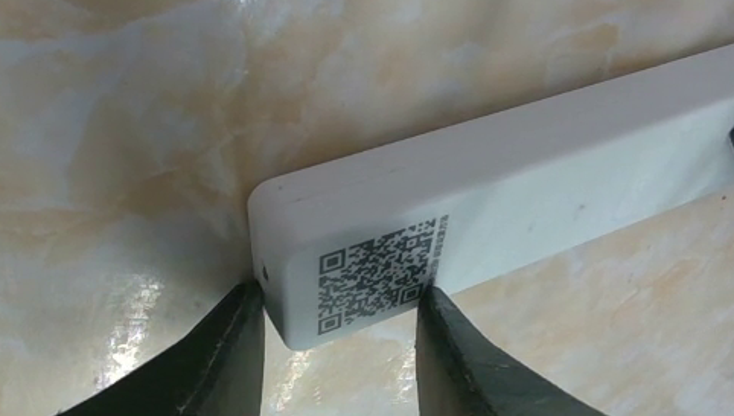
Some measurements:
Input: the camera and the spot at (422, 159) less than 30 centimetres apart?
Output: yep
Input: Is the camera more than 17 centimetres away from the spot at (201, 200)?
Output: nope
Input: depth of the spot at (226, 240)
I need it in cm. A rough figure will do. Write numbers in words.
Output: fourteen centimetres
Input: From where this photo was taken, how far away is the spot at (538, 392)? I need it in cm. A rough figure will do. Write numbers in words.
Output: nine centimetres
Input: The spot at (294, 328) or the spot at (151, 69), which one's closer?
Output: the spot at (151, 69)
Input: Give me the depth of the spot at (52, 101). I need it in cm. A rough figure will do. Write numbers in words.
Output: ten centimetres
